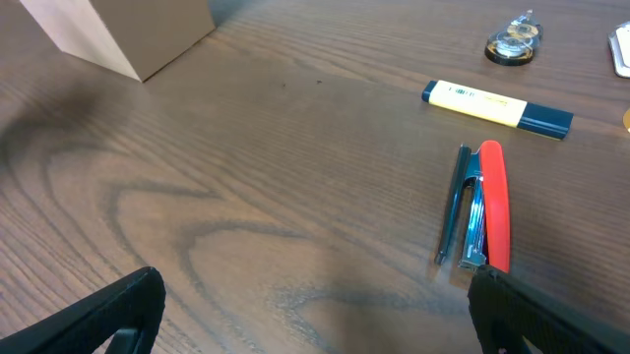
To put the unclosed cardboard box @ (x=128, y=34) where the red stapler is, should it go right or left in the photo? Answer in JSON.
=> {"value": "right"}
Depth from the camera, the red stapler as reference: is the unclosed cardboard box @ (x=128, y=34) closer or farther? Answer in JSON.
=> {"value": "farther"}
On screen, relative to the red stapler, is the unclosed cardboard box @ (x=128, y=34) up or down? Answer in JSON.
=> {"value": "up"}
